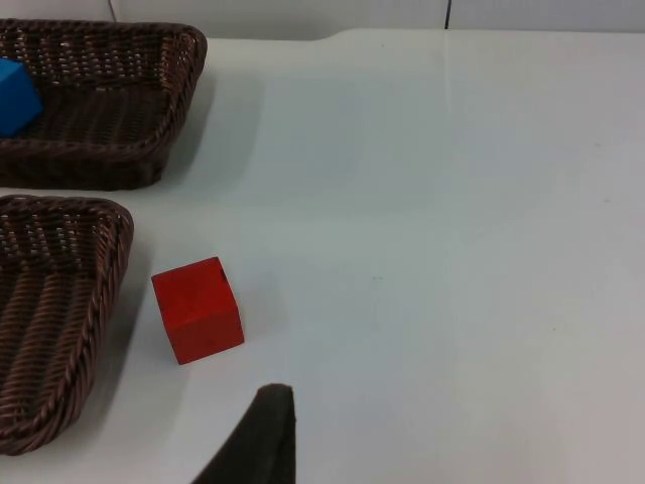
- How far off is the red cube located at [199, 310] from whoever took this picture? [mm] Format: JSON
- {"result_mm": 410}
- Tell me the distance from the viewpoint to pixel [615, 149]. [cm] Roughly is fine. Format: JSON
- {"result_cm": 57}
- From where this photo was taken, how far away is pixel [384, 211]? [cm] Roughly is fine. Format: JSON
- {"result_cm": 53}
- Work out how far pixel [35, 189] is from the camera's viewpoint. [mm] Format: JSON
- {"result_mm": 560}
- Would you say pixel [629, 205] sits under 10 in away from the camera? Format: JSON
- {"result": false}
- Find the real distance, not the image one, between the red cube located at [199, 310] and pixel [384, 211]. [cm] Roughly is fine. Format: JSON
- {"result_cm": 20}
